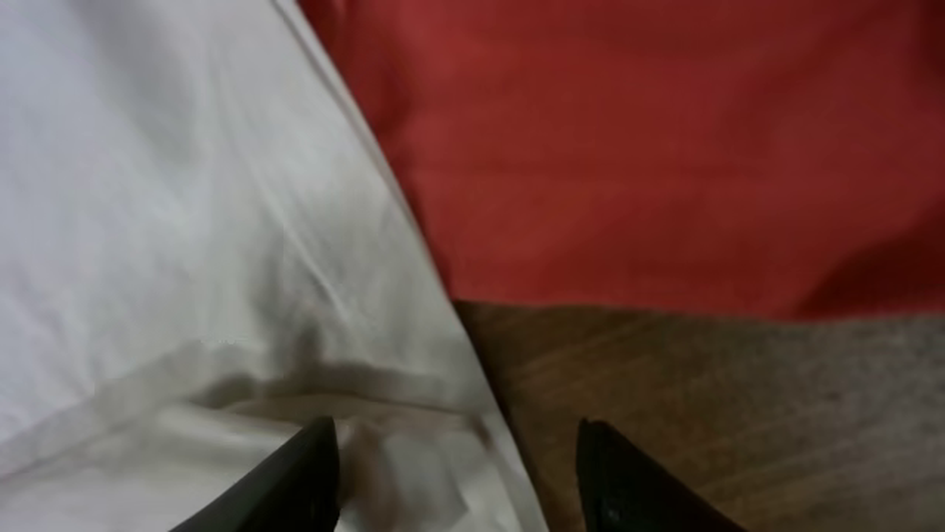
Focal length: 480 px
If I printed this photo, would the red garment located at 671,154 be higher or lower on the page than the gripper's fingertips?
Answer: In the photo, the red garment located at 671,154 appears higher than the gripper's fingertips.
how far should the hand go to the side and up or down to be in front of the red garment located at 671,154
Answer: Go 1.8 inches to the right and 1.9 inches up.
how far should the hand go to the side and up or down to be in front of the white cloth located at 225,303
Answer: Go 2.6 inches to the left and 0.3 inches up.
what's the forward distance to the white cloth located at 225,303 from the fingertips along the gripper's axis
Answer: 1.6 inches more.
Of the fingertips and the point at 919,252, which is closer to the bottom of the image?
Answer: The fingertips are nearer the bottom of the image than the point at 919,252.
